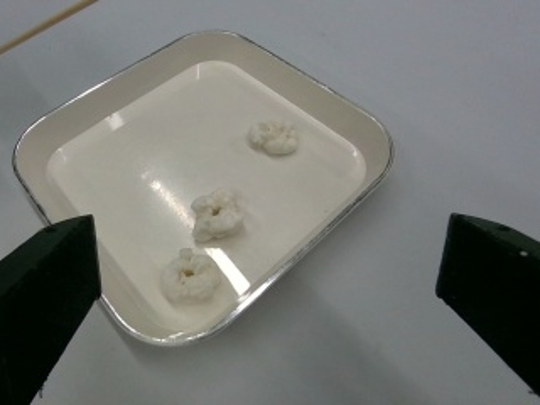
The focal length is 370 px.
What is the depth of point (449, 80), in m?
0.219
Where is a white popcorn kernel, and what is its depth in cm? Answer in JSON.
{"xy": [191, 279], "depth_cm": 14.8}
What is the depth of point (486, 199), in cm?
17.3
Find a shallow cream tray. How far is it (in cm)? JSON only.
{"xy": [139, 147], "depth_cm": 20.3}
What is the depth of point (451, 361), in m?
0.137
